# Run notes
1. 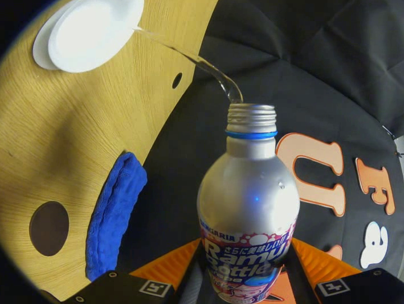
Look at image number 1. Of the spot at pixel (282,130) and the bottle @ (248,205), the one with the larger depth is the spot at pixel (282,130).
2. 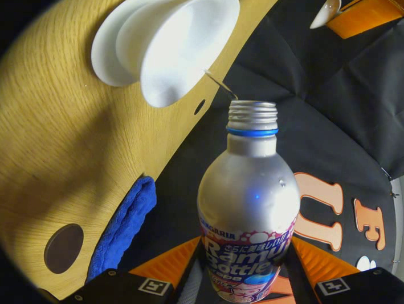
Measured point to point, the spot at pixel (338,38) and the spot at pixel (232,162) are 97.3 centimetres apart.
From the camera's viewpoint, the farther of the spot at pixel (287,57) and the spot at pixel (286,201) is the spot at pixel (287,57).
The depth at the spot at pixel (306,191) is 52.0 centimetres.
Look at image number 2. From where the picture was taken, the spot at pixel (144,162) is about 33.5 centimetres away.
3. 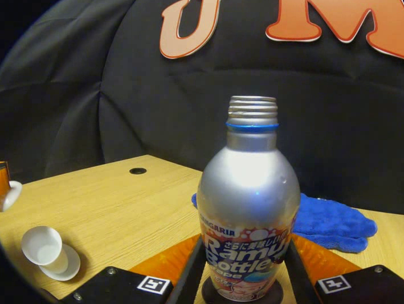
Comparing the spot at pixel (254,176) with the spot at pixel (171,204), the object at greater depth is the spot at pixel (171,204).
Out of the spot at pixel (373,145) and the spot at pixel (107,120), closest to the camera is the spot at pixel (373,145).
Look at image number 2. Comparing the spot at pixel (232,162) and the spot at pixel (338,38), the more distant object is the spot at pixel (338,38).
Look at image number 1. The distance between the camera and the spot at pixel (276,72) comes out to 60.8 centimetres.
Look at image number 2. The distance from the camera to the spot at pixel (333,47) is 56.2 centimetres.
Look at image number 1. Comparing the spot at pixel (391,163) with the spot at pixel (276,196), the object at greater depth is the spot at pixel (391,163).
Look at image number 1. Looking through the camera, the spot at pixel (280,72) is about 60.8 centimetres away.
